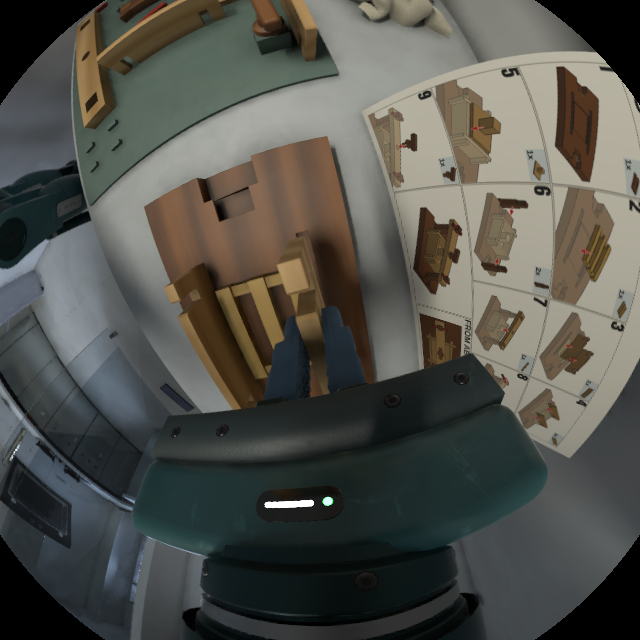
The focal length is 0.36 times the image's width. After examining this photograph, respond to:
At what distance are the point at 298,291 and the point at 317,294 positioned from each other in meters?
0.041

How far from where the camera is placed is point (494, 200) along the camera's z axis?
0.143m

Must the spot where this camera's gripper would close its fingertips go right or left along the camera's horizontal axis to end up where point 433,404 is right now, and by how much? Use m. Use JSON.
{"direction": "right", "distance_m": 0.032}

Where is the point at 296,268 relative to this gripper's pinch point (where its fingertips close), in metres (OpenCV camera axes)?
(-0.008, -0.027, -0.045)

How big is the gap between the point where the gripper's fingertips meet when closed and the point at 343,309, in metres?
0.123

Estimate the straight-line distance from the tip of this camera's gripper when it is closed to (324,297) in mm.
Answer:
124

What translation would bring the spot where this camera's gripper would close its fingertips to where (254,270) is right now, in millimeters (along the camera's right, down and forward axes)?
(-68, -56, 91)

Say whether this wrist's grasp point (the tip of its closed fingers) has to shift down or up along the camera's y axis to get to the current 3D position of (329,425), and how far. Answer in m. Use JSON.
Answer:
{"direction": "down", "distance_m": 0.025}

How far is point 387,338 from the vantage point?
34.2cm

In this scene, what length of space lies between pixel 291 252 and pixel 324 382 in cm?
8.1

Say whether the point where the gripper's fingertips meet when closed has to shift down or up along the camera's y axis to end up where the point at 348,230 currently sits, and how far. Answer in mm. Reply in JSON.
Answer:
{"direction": "up", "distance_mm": 95}

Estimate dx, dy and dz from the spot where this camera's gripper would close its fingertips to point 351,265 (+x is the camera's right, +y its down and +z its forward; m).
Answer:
(0.037, -0.062, 0.093)

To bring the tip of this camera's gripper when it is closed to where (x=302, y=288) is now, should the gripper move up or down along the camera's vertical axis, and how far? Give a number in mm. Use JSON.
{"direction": "up", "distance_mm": 18}

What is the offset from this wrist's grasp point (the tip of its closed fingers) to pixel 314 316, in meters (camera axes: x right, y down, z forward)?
(0.000, -0.004, -0.032)

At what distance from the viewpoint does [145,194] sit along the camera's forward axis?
8.60 inches

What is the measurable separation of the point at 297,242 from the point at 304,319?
6.0 centimetres

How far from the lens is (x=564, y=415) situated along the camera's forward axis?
145 mm

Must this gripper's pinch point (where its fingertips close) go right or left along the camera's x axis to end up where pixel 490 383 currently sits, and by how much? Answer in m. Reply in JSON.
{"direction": "right", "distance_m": 0.049}

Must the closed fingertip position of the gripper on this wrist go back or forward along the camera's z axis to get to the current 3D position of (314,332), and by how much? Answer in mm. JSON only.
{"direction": "back", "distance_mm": 28}

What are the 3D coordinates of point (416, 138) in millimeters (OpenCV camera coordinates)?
(96, -180, 167)
